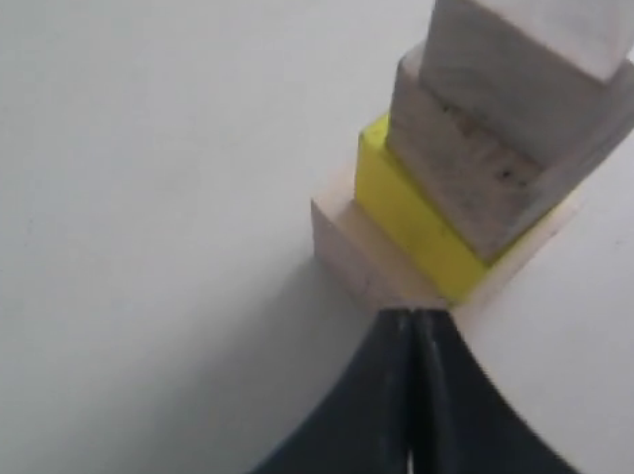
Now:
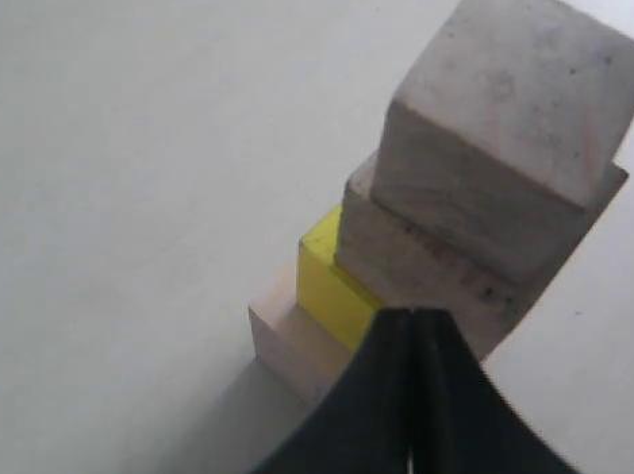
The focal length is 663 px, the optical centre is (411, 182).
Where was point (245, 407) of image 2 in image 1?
[302, 295]
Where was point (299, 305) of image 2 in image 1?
[355, 200]
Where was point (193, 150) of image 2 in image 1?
[264, 62]
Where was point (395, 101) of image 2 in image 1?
out of view
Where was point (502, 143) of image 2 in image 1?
[535, 23]
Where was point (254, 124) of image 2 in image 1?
[321, 41]
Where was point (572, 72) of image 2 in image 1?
out of view
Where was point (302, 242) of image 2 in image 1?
[362, 134]
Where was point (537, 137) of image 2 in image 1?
[568, 19]
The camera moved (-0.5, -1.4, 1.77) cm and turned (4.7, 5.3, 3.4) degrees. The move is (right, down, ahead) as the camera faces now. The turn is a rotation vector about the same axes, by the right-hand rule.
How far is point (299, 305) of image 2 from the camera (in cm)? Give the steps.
Same point in image 1: (355, 200)
Lens distortion: small
Without the rotation = (355, 200) rotated by (-4.7, -5.3, -3.4) degrees = (295, 260)
Shift in y = 260 - 305 = -45 px
Pixels from centre = 260 - 182 = 78 px
Depth = (focal length * move down - pixels from centre * move ahead) / shift = (663 * (-1.4) - 78 * 1.77) / (-45) = (-928.2 - 138.06) / (-45) = -1066.26 / (-45) = 23.7 cm
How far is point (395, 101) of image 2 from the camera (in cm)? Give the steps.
Same point in image 1: out of view, so can't triangulate
Estimated depth ~ 11.6 cm
